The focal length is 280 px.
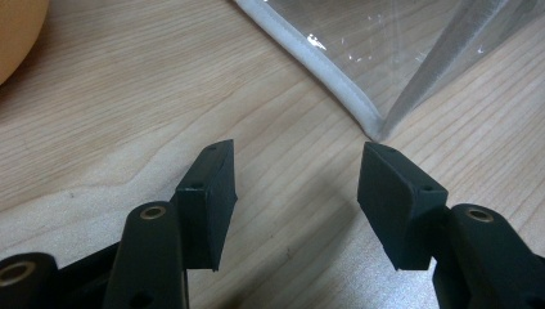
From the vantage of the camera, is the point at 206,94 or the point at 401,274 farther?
the point at 206,94

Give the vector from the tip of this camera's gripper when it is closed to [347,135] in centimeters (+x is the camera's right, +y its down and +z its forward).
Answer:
(2.5, -1.6, 1.4)

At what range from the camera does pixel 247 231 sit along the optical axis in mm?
104

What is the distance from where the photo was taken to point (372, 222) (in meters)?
0.087

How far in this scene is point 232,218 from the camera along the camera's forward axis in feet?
0.348

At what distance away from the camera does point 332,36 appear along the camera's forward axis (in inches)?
6.09

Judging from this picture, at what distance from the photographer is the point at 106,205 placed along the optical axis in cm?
10.3

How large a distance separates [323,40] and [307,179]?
8.3 cm

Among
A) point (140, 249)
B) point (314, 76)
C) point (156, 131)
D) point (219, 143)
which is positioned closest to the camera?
point (140, 249)

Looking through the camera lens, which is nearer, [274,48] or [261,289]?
[261,289]

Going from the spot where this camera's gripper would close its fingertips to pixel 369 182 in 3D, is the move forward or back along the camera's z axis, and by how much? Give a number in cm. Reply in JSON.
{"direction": "back", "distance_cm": 2.6}

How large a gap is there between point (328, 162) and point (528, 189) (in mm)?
93

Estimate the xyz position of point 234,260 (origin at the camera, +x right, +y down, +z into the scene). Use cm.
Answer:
(-1.4, 3.8, 9.9)

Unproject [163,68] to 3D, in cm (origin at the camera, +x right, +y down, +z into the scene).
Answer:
(-5.2, -4.1, 13.3)

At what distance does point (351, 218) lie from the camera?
4.35 inches

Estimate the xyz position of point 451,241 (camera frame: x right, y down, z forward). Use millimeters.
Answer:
(39, 19, 61)

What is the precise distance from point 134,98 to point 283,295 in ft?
0.336

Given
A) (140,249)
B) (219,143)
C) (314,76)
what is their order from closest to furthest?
(140,249) < (219,143) < (314,76)

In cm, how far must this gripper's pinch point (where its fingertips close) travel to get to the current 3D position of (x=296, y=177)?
0.3

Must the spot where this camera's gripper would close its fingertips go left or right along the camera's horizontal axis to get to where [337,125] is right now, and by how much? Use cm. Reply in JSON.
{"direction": "right", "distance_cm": 2.0}

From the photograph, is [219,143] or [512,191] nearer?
[219,143]

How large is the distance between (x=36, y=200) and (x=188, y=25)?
105 millimetres

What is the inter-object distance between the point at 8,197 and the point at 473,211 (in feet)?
0.480

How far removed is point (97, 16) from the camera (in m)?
0.143

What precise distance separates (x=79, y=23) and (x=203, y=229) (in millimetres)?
136

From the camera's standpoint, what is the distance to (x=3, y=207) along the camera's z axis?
0.324ft

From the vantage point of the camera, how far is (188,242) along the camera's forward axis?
0.071 m
